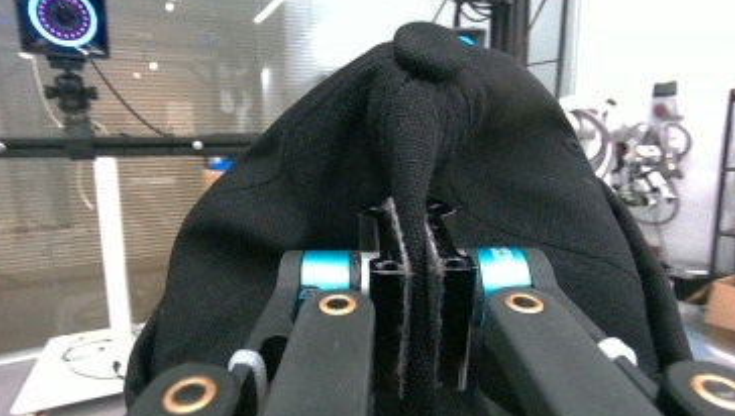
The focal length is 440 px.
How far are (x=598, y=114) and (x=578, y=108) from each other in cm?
15.3

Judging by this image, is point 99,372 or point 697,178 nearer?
point 99,372

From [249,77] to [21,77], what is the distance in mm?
835

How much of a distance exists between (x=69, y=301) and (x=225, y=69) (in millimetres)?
1280

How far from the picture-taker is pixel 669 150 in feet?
9.26

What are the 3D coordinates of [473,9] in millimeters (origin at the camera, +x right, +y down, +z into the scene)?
(284, -534, 1191)

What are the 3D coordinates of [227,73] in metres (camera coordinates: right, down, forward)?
(-0.618, -0.591, 1.927)

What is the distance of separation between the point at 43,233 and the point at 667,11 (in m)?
3.85

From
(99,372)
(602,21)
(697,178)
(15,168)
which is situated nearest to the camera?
(99,372)

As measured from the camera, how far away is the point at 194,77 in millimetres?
1862

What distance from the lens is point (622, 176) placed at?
2.74 meters

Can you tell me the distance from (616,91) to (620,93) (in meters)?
0.03

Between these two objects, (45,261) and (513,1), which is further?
(45,261)

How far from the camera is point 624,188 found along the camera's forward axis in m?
2.66

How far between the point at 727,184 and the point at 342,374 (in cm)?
350.5

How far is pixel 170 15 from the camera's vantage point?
177.4 cm

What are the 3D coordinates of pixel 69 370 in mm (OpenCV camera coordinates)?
(-1111, 607, 1587)

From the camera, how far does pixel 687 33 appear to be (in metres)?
2.89

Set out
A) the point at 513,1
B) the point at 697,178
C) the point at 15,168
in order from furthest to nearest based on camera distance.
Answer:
the point at 697,178 > the point at 15,168 > the point at 513,1

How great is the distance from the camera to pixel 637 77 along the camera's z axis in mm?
3138

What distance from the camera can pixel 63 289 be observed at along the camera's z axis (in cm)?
194.8

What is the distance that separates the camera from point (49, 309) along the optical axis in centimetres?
192.6
